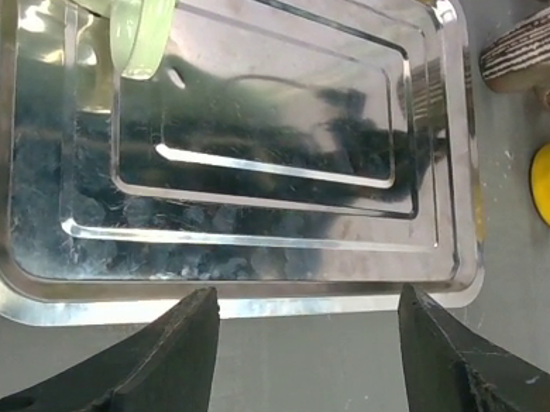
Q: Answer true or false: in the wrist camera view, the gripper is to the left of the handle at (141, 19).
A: false
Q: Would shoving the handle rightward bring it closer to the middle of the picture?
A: yes
